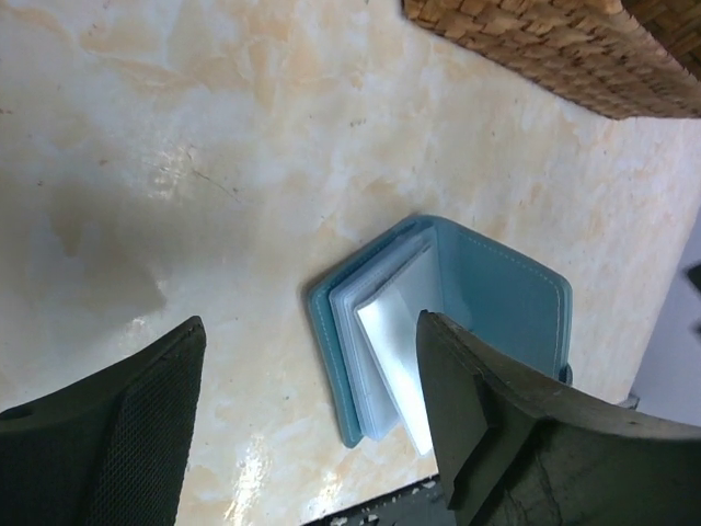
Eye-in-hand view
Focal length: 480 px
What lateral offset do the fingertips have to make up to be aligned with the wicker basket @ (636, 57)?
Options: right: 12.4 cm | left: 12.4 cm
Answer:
right: 12.4 cm
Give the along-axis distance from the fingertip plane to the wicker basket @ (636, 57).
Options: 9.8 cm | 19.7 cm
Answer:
9.8 cm
